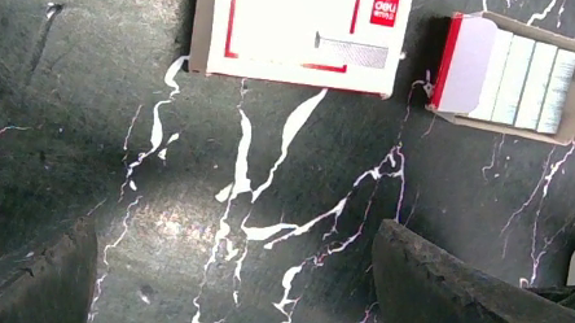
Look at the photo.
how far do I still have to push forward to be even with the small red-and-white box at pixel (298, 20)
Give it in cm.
Around 6.0 cm.
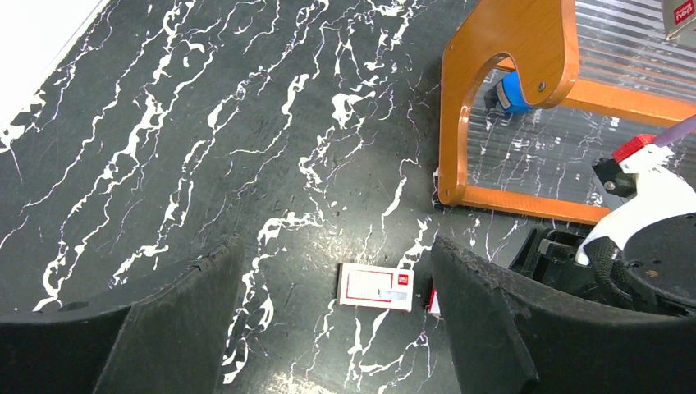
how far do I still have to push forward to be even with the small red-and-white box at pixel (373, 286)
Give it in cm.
Around 6.5 cm.
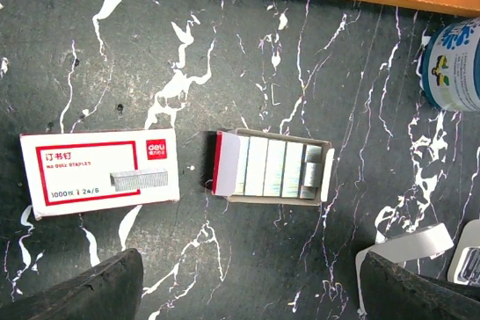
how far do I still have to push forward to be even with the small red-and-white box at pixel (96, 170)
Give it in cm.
Around 4.8 cm.
